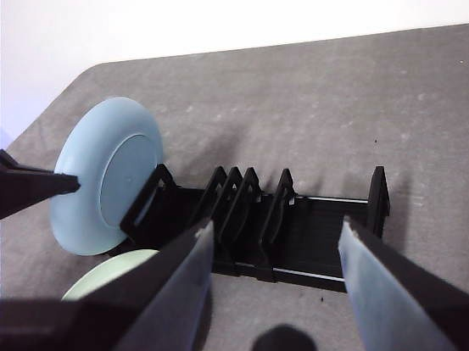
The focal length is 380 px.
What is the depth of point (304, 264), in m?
0.441
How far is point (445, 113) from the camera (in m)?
0.550
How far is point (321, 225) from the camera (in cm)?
47.2
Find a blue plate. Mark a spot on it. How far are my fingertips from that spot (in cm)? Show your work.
Where the fingertips would meet: pixel (277, 227), depth ≈ 13.4 cm
Blue plate: pixel (112, 150), depth ≈ 43.2 cm
Ahead = object depth − fingertip depth = 43.2 − 13.4 = 29.8 cm
Right of the fingertips ≈ -18.6 cm
Down from the fingertips ≈ -3.0 cm
Total distance = √(ahead² + right² + down²) = √(29.8² + (-18.6)² + (-3.0)²) = 35.3 cm
